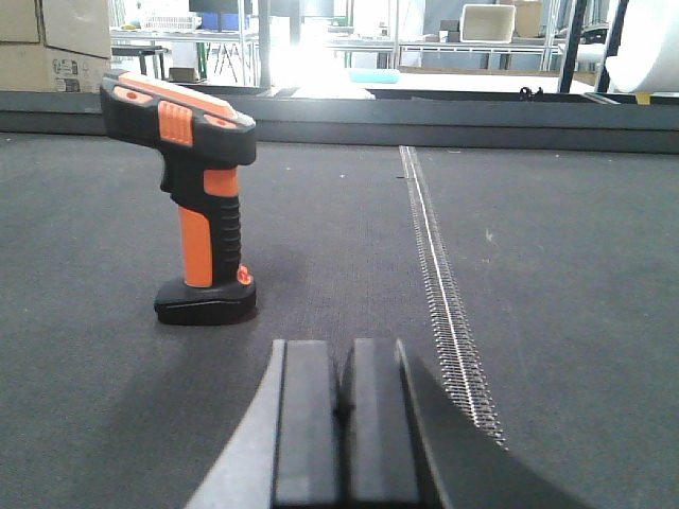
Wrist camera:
Q1. Please identify which of the surface at <297, 349> and the scanner near <199, 202> is nearest the camera. Answer in a sentence.
A1. The surface at <297, 349> is closer to the camera.

Q2. Please compute the straight-line distance between the surface at <92, 291> and the scanner near <199, 202>. Tell me briefly.
A2. ~15.2 cm

Q3. Estimate the distance from the camera to the surface at <155, 401>. Tell me briefly.
A3. About 33.3 cm.

Q4. Distance of the surface at <77, 264> relative to the surface at <35, 74>? Tell me briefly.
A4. Approximately 69.7 cm.

Q5. What is the depth value of the surface at <332, 424>? Tell me briefly.
A5. 8.7 cm from the camera.

